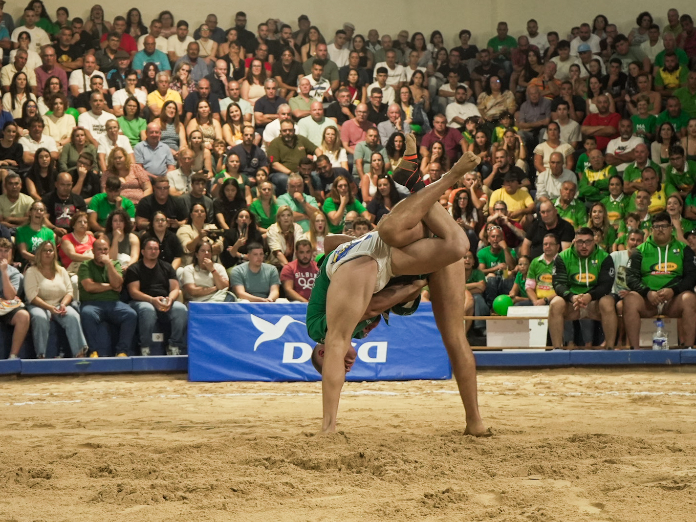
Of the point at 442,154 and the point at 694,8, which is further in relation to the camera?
the point at 694,8

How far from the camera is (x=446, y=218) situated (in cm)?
531

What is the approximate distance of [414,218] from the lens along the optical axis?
5.07m

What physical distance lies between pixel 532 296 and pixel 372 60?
275 inches

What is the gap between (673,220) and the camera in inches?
475

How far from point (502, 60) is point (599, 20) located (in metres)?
1.98

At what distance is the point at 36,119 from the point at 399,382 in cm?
675

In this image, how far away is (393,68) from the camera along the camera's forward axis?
16.4 metres

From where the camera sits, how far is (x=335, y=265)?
18.2ft

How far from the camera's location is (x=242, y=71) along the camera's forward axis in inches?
622

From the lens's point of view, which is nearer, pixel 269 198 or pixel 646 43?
pixel 269 198

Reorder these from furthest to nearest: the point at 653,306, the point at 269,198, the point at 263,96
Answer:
the point at 263,96, the point at 269,198, the point at 653,306

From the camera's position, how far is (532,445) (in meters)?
4.96

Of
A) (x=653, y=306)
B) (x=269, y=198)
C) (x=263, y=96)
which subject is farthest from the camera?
(x=263, y=96)

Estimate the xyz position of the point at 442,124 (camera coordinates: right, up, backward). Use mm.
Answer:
(1515, 2188, -14549)

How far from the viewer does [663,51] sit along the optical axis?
1573 cm

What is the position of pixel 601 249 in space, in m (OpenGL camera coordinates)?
(3.09, 0.15, -11.07)

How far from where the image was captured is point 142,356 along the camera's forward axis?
34.0 feet

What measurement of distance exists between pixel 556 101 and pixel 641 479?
1160 cm

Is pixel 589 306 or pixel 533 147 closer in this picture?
pixel 589 306

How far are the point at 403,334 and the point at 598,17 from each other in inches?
383

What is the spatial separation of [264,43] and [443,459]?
12791 millimetres

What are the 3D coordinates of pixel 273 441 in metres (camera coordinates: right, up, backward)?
(-0.42, -1.03, -5.19)
